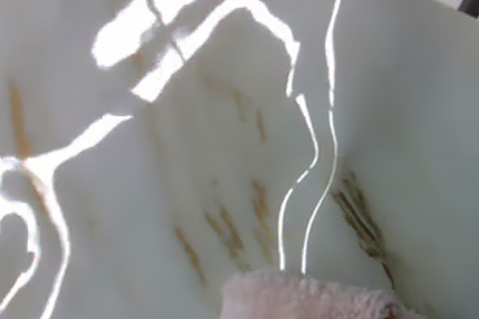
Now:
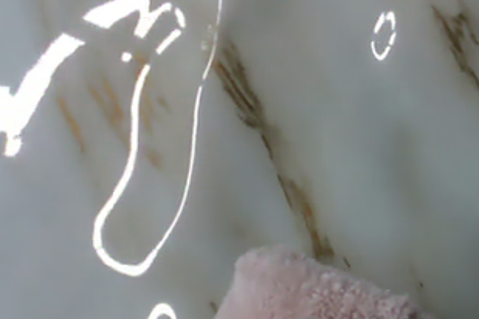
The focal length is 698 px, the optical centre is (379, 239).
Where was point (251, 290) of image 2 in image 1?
moved
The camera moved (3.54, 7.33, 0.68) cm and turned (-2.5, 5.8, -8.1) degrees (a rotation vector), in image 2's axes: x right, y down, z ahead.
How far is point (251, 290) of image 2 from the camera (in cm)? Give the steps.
Same point in image 1: it moved, so can't triangulate
Depth: about 21.4 cm
